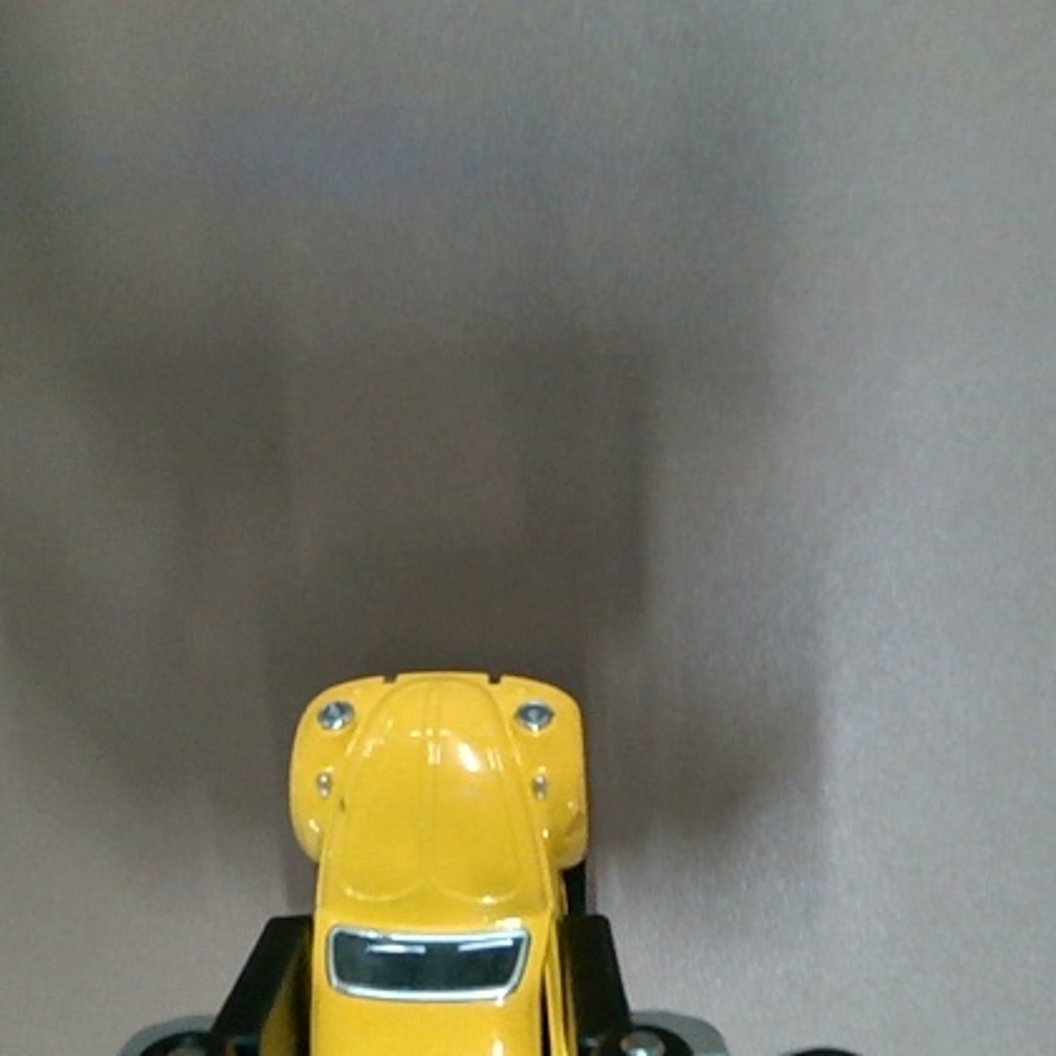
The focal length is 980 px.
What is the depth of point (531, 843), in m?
0.132
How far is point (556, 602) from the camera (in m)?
0.160
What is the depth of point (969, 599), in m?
0.153
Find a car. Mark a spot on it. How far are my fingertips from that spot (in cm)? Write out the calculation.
Where the fingertips would meet: pixel (440, 961), depth ≈ 16.4 cm
Car: pixel (431, 956), depth ≈ 12.4 cm
Ahead = object depth - fingertip depth = 12.4 - 16.4 = -4.0 cm
Right of the fingertips ≈ 0.1 cm
Down from the fingertips ≈ -1.5 cm
Straight-line distance = √(ahead² + right² + down²) = √((-4.0)² + 0.1² + (-1.5)²) = 4.3 cm
